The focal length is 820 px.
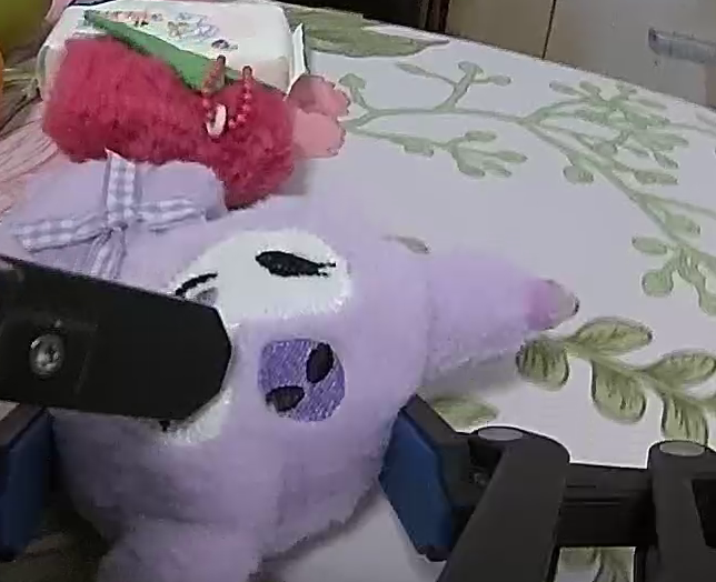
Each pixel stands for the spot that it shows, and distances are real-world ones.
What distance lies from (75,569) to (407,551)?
0.202ft

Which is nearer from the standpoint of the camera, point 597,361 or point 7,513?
point 7,513

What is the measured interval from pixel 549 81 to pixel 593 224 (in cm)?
8.6

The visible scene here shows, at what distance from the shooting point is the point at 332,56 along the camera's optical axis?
29.1 centimetres

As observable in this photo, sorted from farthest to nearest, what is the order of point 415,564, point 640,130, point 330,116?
point 640,130
point 330,116
point 415,564

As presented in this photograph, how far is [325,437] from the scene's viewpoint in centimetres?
12.6

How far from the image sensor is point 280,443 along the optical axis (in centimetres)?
12.1

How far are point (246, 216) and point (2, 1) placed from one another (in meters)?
0.167

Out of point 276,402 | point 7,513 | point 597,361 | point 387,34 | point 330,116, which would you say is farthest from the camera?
point 387,34

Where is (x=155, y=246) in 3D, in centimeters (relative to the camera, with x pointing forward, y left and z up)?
(14.2, 3.5, 0.8)

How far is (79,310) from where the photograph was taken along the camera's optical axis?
0.099 metres

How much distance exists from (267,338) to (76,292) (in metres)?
0.035

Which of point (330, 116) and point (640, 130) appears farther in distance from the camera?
point (640, 130)

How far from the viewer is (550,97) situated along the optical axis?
0.291 metres

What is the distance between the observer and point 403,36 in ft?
1.024

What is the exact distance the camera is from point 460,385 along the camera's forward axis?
18.5cm

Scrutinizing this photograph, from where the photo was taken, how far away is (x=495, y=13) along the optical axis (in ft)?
3.166

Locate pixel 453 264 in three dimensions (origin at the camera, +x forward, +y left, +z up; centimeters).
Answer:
(15.9, -1.8, 0.5)

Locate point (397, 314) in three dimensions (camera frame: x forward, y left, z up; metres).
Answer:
(0.137, -0.007, -0.004)

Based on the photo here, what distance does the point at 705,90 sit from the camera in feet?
3.227

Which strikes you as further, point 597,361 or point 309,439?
point 597,361

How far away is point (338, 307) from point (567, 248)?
0.374ft

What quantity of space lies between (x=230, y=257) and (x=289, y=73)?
13.1 cm
